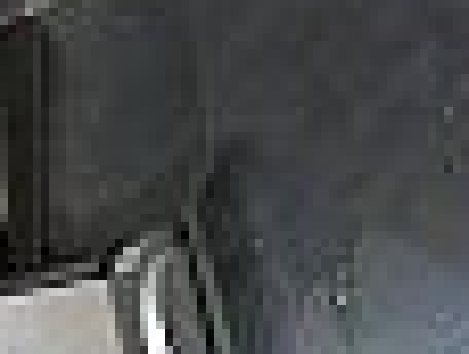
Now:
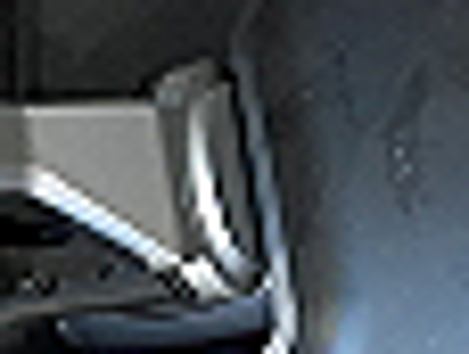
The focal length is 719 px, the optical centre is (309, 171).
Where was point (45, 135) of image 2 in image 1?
[3, 324]
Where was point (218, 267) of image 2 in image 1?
out of view
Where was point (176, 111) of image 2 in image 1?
[131, 276]
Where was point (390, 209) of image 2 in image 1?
[335, 342]
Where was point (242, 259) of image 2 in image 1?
out of view
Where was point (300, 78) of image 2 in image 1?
[253, 227]
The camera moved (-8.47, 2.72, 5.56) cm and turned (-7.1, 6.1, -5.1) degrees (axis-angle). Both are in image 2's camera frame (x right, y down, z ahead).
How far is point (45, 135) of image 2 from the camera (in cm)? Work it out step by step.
Same point in image 1: (3, 324)
Lens distortion: small
Corrected for the turn = (3, 324) rotated by (7.1, -6.1, 5.1) degrees = (-95, 206)
Shift in x = -95 - 45 = -140 px
Pixels from centre = -95 - 309 = -404 px
Depth = (focal length * move right - pixels from centre * move ahead) / shift = (719 * (-8.47) - (-404) * 5.56) / (-140) = (-6089.93 - (-2246.24)) / (-140) = -3843.69 / (-140) = 27.5 cm
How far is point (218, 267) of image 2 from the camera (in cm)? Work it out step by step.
Same point in image 1: out of view, so can't triangulate
Depth: about 35.7 cm
